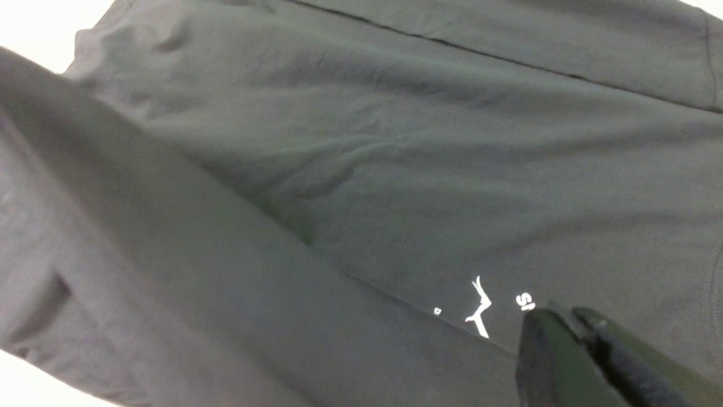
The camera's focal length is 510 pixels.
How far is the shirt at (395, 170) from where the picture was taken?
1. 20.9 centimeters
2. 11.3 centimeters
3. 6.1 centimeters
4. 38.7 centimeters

4

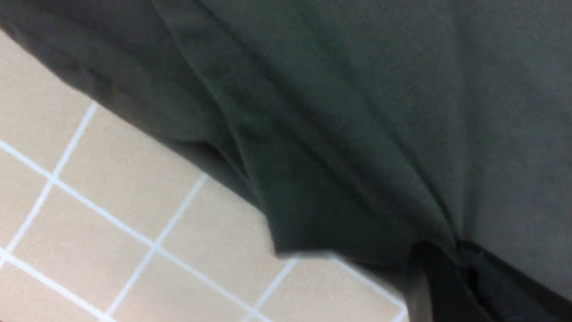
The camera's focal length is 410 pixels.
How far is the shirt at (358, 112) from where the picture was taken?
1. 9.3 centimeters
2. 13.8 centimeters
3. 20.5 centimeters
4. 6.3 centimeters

2

